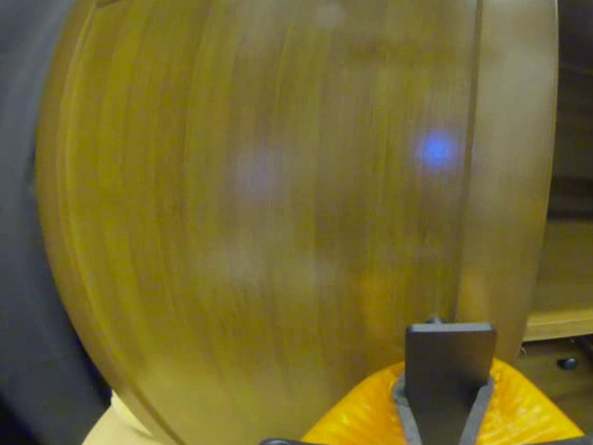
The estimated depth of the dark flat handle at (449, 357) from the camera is 9.8 cm.
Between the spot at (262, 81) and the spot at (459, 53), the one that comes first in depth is the spot at (459, 53).
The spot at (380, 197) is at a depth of 12.1 cm.
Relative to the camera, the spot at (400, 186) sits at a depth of 11.8 cm.
